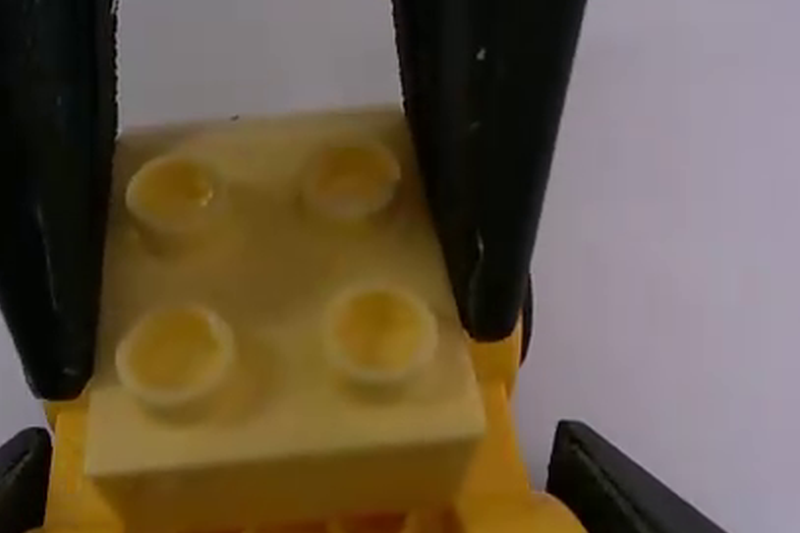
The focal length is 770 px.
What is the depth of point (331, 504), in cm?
7.5
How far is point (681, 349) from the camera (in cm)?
11.7
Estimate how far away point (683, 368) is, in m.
0.115
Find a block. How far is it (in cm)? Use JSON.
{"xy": [284, 376], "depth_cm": 7.1}
